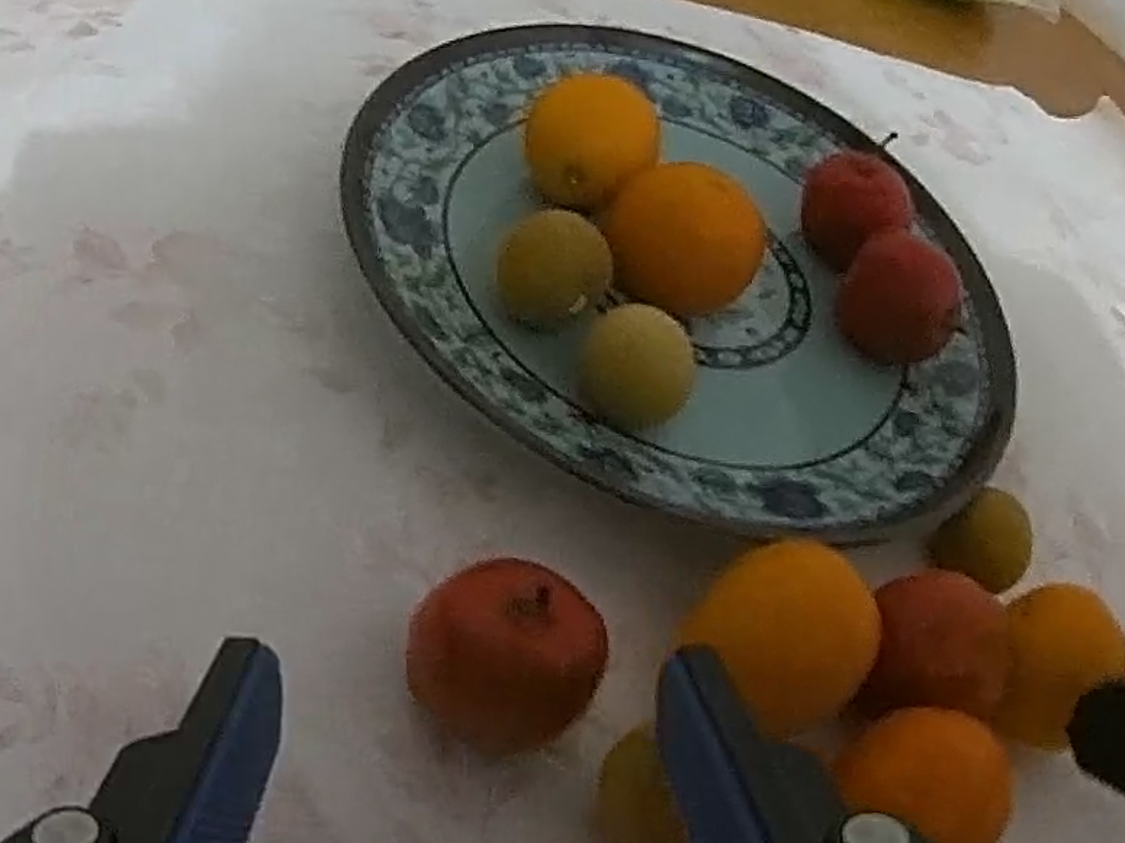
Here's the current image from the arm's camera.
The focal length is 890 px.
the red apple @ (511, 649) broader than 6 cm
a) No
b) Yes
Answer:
a
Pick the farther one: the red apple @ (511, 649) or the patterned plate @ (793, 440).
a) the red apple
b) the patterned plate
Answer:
b
